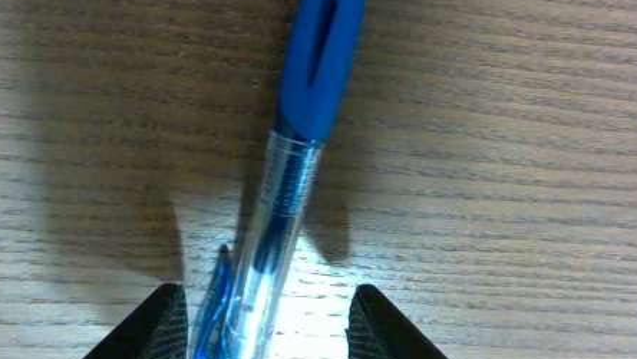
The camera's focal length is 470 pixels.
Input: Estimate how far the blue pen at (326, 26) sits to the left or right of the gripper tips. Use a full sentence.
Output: The off-center distance of the blue pen at (326, 26) from the gripper centerline is 12 millimetres to the right.
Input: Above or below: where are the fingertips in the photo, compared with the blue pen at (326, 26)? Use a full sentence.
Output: In the photo, the fingertips are below the blue pen at (326, 26).
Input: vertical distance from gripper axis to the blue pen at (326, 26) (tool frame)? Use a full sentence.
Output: In the tool frame, the blue pen at (326, 26)'s up/down displacement from the approach line is 55 millimetres up.
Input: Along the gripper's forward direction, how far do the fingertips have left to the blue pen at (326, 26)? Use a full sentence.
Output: For the fingertips to be even with the blue pen at (326, 26), the arm must advance 11 millimetres.
